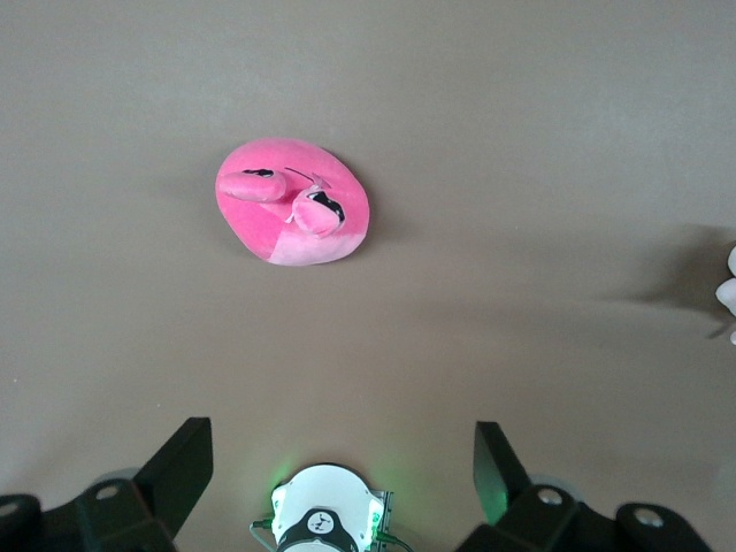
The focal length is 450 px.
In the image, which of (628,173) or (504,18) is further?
(628,173)

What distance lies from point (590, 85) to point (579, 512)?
1.857 feet

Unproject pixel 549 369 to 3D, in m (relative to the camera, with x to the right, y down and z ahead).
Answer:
(0.256, 0.128, 0.639)

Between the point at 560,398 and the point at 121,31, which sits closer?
the point at 121,31

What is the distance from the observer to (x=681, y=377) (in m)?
0.630

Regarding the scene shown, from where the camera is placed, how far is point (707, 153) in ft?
1.801

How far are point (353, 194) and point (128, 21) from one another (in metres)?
0.361

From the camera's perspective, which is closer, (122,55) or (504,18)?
(504,18)

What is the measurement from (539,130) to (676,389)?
421 millimetres

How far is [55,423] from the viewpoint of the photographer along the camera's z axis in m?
0.720

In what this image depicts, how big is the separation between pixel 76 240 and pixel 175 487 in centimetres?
63.6

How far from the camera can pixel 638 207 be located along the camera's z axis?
0.571 meters

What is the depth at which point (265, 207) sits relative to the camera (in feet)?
1.499

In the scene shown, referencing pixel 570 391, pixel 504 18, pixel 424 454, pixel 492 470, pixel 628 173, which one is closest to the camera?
pixel 492 470

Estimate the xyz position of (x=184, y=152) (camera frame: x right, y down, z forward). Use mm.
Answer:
(-249, -171, 590)

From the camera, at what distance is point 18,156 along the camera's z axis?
60.5 cm

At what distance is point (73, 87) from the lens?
1.890ft

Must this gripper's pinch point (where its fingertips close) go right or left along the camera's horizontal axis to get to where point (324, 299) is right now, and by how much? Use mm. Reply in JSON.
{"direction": "left", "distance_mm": 56}

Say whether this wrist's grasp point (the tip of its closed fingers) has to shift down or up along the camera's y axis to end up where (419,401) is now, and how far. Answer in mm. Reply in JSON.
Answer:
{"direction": "down", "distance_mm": 119}

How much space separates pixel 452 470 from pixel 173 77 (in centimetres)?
68.8

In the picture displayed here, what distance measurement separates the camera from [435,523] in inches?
28.54

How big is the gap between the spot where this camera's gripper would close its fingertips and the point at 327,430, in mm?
556

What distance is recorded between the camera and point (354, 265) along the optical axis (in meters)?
0.617

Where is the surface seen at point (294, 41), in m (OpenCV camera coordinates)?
(-0.094, -0.294, 0.545)

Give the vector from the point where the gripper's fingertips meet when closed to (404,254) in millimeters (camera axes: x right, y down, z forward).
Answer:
(55, -98, 444)

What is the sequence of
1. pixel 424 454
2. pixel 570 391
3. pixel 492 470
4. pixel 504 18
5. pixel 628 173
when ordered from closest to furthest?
pixel 492 470 → pixel 504 18 → pixel 628 173 → pixel 570 391 → pixel 424 454
